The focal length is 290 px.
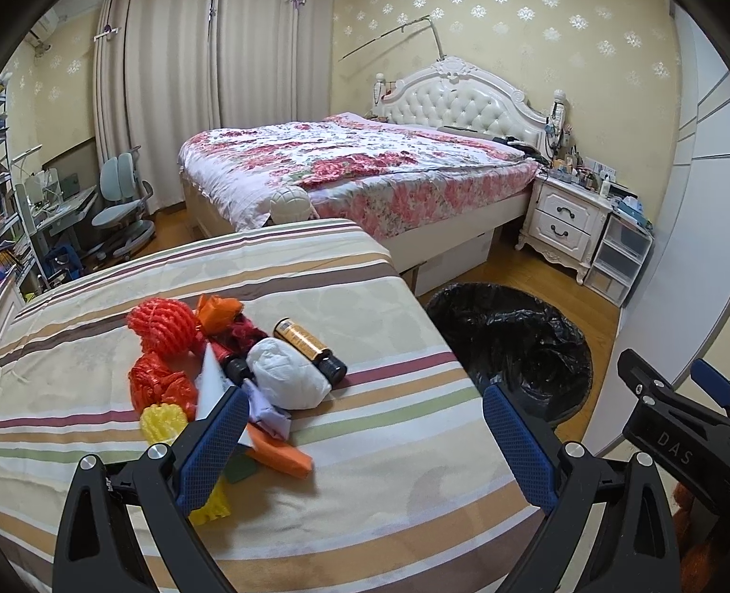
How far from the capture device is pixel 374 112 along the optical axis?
261.6 centimetres

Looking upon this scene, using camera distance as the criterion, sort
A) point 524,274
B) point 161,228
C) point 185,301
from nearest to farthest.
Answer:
point 185,301, point 524,274, point 161,228

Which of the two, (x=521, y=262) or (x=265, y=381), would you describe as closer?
(x=265, y=381)

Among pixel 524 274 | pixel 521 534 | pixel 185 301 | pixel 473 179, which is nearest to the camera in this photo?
pixel 521 534

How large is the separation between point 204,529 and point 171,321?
0.510ft

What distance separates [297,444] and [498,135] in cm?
235.8

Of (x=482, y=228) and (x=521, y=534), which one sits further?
(x=482, y=228)

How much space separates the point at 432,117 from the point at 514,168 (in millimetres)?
1258

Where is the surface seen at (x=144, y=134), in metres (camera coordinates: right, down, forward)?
(-1.926, -1.454, 1.703)

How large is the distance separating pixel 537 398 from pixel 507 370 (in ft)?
0.243

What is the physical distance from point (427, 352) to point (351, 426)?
0.098 meters

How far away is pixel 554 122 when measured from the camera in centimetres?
142.8

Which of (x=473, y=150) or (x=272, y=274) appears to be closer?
(x=272, y=274)

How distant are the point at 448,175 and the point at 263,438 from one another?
3.416 ft

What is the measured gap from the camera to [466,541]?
121 millimetres

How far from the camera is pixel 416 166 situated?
2.977 ft

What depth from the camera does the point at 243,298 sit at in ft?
0.975

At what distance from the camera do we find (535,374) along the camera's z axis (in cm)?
41.1

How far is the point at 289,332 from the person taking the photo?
229mm

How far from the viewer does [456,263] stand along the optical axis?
4.568 ft

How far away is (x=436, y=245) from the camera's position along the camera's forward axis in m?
1.132

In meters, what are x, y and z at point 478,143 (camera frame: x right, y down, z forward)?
(0.659, -0.903, 1.447)

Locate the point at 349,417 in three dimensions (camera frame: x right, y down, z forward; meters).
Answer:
(-0.011, 0.086, 0.195)
